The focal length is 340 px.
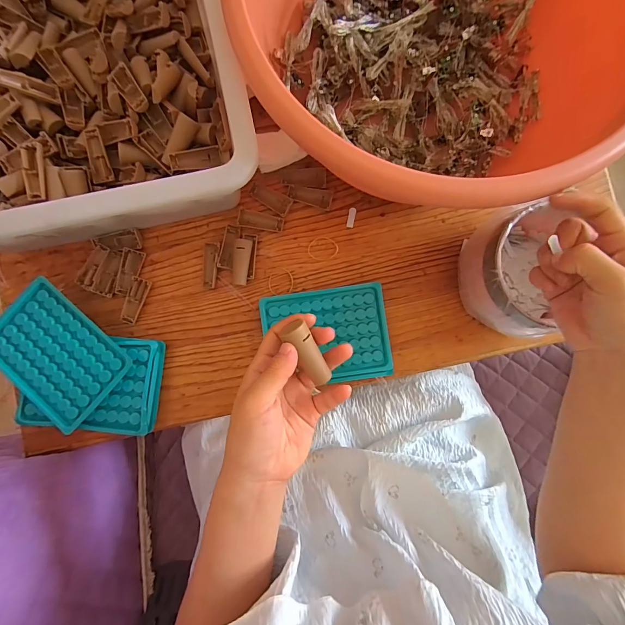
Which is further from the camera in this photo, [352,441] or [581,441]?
[352,441]

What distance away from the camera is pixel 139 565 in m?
0.428

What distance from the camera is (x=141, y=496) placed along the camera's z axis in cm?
44.8

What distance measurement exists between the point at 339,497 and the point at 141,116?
41.8 centimetres

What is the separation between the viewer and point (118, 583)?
1.292ft

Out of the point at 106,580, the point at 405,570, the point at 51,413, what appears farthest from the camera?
the point at 106,580

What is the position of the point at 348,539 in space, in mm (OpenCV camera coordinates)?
(31, 196, 296)

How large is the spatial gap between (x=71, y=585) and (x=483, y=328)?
0.497m

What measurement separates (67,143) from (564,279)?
1.505 feet

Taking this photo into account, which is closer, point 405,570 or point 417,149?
point 405,570

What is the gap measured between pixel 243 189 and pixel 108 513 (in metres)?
0.398

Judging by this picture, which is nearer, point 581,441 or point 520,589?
point 581,441

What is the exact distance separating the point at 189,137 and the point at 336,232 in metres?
0.174

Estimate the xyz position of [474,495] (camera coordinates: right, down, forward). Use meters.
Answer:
(0.170, 0.192, 0.358)

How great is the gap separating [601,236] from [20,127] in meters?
0.504

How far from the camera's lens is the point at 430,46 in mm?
348

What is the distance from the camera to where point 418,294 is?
384 millimetres

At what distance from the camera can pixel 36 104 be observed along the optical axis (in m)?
0.323

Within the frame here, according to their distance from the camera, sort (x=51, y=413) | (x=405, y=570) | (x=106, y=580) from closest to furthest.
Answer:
(x=405, y=570)
(x=51, y=413)
(x=106, y=580)

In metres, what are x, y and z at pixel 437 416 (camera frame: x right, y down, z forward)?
(0.143, 0.119, 0.389)

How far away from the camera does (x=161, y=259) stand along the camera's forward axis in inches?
14.87

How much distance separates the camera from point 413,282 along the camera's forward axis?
1.260ft

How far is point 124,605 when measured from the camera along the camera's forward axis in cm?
39.7
